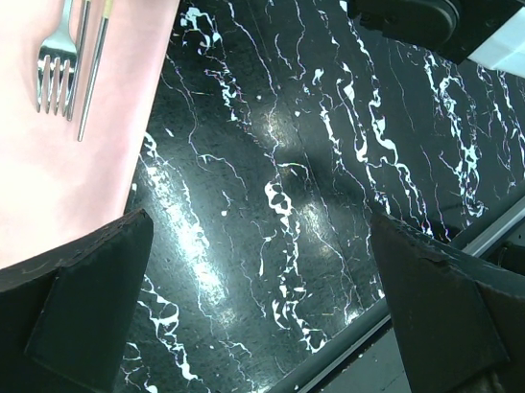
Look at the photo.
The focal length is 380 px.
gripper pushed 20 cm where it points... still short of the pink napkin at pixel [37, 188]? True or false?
false
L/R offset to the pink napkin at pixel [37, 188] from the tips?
left: 18.5 cm
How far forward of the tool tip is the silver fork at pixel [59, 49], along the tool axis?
about 18.6 cm
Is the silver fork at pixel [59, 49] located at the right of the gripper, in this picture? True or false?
false
